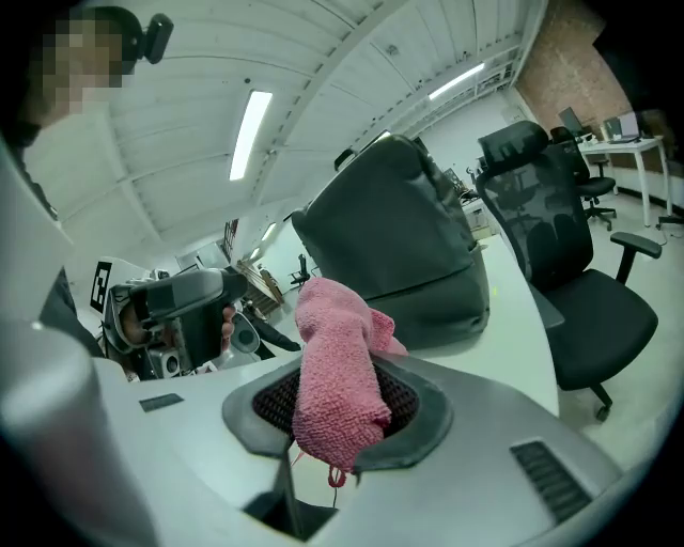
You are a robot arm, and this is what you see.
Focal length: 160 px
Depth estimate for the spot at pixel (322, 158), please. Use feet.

Approximately 10.7 ft.

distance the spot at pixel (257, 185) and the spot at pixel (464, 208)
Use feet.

About 11.4 ft apart.

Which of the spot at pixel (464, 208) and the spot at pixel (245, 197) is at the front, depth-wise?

The spot at pixel (464, 208) sits closer.

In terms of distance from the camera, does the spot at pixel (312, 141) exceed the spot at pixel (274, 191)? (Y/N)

N.

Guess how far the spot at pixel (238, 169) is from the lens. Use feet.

5.4 ft, roughly.

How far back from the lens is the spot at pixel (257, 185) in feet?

9.4 ft.

